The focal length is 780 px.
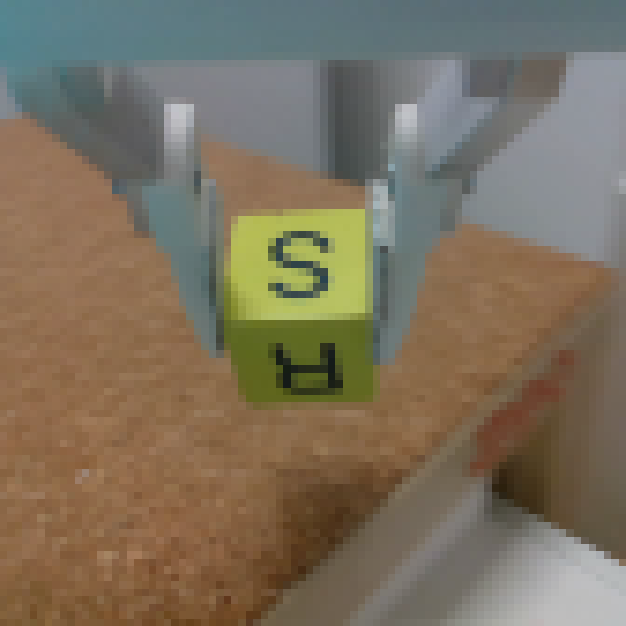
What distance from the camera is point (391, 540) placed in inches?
10.51

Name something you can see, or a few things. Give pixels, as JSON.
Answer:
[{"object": "yellow block", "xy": [301, 316]}]

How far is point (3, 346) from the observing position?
327mm

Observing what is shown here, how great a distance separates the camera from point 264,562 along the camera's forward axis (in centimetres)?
22.6

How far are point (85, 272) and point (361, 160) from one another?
2.764 feet

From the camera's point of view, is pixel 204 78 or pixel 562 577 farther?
pixel 204 78

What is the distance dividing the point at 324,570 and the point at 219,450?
0.06 m

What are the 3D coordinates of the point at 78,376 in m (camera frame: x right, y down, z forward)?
(-0.094, 0.024, 0.305)

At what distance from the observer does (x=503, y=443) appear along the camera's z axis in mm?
313

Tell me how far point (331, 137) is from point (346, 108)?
60 millimetres

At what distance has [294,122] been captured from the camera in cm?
106.9

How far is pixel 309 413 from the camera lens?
0.28 metres

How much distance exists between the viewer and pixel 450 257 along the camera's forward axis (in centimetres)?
37.3

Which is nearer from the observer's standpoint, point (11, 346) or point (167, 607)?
point (167, 607)

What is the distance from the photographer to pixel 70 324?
33.7 cm

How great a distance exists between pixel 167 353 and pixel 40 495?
0.08 meters

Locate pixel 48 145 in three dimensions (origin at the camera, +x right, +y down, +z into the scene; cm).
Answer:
(-18.1, -11.3, 52.5)

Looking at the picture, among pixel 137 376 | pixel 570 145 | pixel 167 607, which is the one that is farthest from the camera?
pixel 570 145
